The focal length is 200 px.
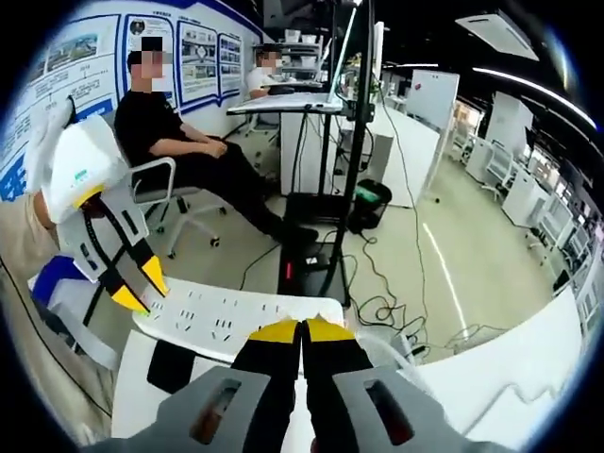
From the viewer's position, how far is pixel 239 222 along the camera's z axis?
1.438 metres

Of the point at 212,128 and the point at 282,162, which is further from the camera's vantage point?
the point at 212,128

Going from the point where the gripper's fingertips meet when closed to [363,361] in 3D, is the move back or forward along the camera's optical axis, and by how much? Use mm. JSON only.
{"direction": "back", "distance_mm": 68}

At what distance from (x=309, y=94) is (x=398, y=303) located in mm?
1087

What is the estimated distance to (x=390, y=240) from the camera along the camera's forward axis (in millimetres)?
1339

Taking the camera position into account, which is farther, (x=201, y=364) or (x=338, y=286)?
(x=338, y=286)

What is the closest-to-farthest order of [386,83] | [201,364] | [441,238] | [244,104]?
[201,364]
[244,104]
[441,238]
[386,83]

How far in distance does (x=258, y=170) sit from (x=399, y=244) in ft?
5.255

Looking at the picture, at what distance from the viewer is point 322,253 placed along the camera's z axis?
1143 mm

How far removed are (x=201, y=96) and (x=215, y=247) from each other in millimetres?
2080

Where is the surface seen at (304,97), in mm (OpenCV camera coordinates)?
(9, -375, 474)

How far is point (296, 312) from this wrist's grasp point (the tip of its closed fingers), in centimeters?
6.0

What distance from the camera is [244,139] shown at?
9.591 ft

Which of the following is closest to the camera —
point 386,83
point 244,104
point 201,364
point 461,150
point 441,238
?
point 201,364

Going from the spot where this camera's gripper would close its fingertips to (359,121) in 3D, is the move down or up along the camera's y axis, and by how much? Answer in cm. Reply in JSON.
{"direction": "up", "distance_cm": 37.5}

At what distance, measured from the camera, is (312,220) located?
1.421 meters

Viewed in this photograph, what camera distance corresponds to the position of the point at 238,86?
286.6 centimetres

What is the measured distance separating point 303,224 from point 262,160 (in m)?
1.267

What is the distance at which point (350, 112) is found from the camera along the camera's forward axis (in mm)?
463

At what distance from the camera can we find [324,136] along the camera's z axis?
104.6 cm

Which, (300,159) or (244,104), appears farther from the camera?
(300,159)

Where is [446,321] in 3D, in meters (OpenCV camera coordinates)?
(0.863, 0.542, 0.851)

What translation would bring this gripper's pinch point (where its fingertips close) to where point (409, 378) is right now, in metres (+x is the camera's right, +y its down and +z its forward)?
(0.095, 0.092, 0.005)

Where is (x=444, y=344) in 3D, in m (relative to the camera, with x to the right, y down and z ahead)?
(0.794, 0.636, 0.744)

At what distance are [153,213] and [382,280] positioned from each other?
1.953 metres

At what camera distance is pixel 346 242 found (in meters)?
1.312

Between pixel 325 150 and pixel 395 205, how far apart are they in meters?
0.934
